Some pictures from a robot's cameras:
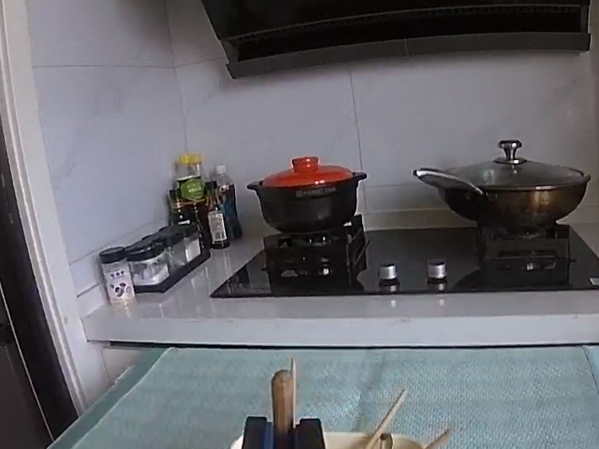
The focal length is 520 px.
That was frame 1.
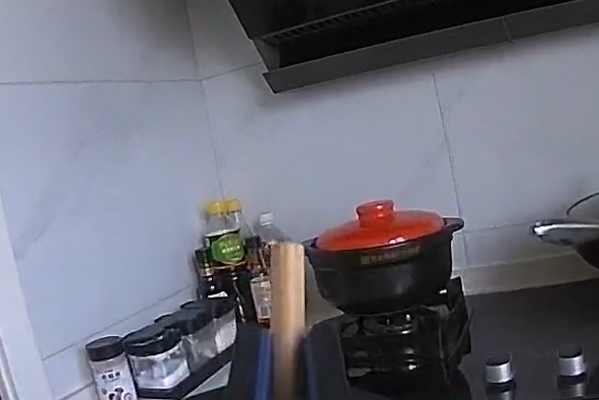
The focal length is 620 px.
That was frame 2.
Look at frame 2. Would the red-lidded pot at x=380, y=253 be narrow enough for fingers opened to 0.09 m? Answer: No
